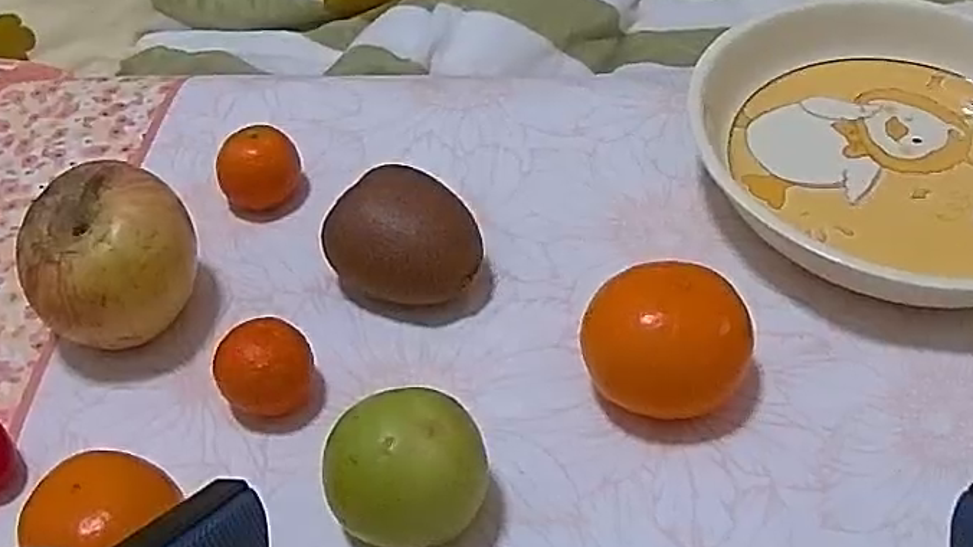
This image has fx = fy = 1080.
If a scanner bar swept this photo starting at its right side, which would it pass over sooner, the orange located at (670, 328) or the smooth green fruit located at (406, 465)? -> The orange
In an unaltered print of this photo, which half, right or left, should you tell a friend to check for the part of the bowl located at (917, 153)? -> Right
Which way would a fan aimed from the orange located at (670, 328) at the smooth green fruit located at (406, 465) push the air, left or right as seen by the camera? -> Left
